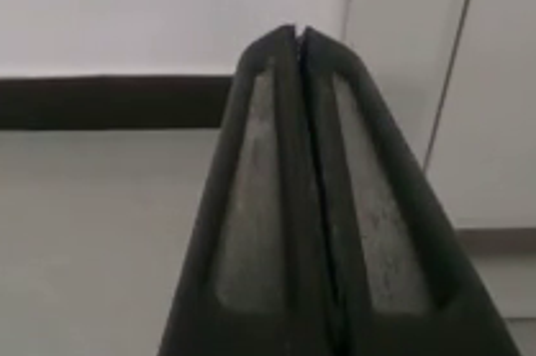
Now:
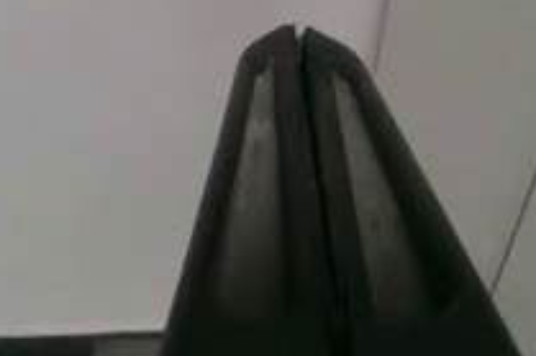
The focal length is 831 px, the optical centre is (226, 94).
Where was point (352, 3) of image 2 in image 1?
out of view
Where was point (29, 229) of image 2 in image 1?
out of view
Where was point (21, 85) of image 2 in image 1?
out of view
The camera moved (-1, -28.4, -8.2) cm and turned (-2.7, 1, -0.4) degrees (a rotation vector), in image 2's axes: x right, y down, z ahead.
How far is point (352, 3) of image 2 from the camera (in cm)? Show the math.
Same point in image 1: out of view, so can't triangulate
Depth by eye: about 59.8 cm
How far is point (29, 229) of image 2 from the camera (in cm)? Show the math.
Same point in image 1: out of view, so can't triangulate
Depth by eye: about 72.0 cm
